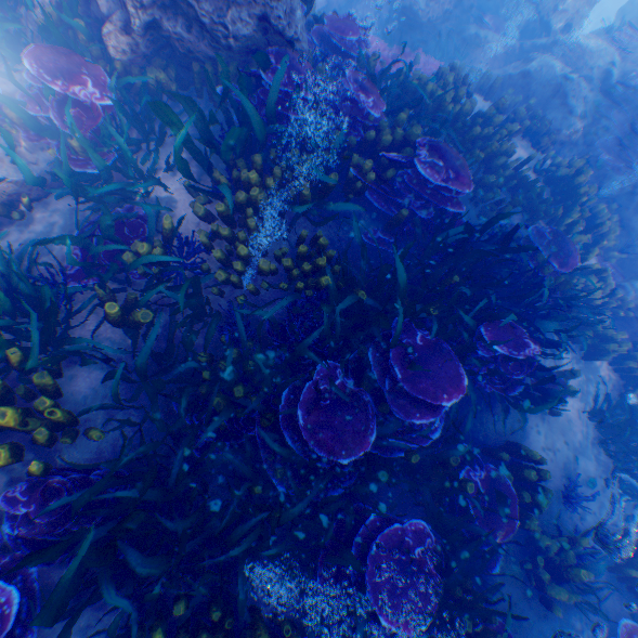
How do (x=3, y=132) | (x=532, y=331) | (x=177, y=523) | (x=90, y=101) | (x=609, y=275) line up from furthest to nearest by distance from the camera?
1. (x=609, y=275)
2. (x=532, y=331)
3. (x=90, y=101)
4. (x=3, y=132)
5. (x=177, y=523)

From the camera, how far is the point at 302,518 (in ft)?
13.9

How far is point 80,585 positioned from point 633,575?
793cm

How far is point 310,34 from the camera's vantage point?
5979 mm

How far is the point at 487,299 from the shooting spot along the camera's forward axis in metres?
5.18

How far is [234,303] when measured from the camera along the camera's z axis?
4.75 metres

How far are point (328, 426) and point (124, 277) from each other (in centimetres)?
327

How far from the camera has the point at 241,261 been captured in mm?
4367

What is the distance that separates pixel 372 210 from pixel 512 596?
5927 mm

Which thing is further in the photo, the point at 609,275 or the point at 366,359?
the point at 609,275

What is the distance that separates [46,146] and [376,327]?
4869 millimetres

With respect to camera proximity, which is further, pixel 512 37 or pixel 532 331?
pixel 512 37

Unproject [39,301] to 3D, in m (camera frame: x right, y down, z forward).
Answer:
(-3.06, -0.19, 3.74)

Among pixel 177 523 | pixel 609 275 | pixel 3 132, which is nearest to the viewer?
pixel 177 523

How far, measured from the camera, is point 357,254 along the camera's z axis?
201 inches

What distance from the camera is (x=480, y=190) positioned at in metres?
6.56

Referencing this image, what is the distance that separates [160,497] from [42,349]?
81.1 inches

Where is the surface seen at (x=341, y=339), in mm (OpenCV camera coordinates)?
(302, 275, 4644)

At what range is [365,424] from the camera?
156 inches

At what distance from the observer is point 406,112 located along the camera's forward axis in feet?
18.3

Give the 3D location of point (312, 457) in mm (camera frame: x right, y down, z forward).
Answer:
(-77, 1608, 4026)

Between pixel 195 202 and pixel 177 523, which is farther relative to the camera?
pixel 195 202

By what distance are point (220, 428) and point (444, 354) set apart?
293 cm
